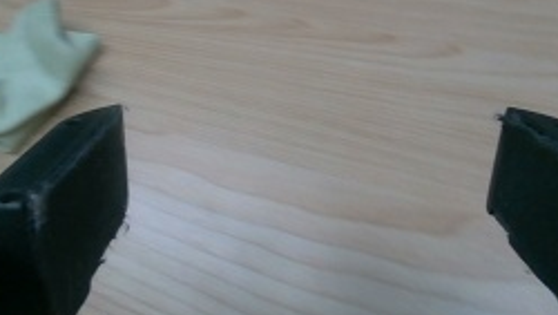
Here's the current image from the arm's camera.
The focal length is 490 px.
**Say whether the spot at pixel (x=356, y=86) sits closer to the lens than the spot at pixel (x=181, y=251) does. Format: JSON**
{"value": false}

**How far apart are the spot at pixel (x=456, y=211) and the spot at pixel (x=356, y=86) in real space, point to point? Measure in centimetres. Format: JSON**
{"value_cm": 7.7}

**Which is closest to the camera between the spot at pixel (x=523, y=23) and the spot at pixel (x=454, y=130)? Format: JSON**
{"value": "spot at pixel (x=454, y=130)"}

